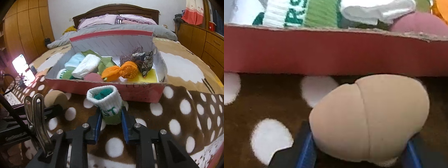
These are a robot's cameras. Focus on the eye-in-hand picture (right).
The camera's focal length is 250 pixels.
the beige egg-shaped soft ball at (369, 118), width
a. 2.7 cm
b. 9.3 cm
c. 5.0 cm
d. 17.6 cm
c. 5.0 cm
Let me know the depth of the beige egg-shaped soft ball at (369, 118).
a. 7.1 cm
b. 10.0 cm
b. 10.0 cm
